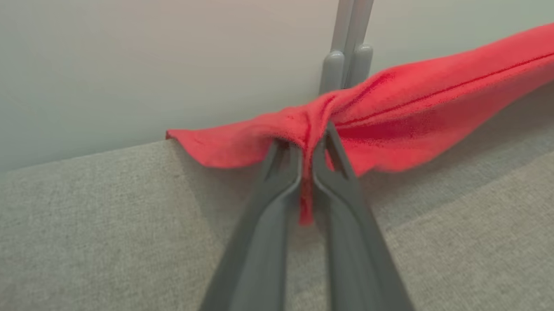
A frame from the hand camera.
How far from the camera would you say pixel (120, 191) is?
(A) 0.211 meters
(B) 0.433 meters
A
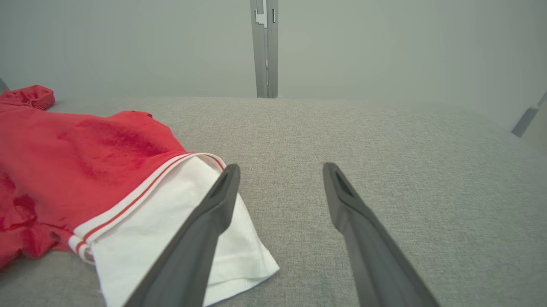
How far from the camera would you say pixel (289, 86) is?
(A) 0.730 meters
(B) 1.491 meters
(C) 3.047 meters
A
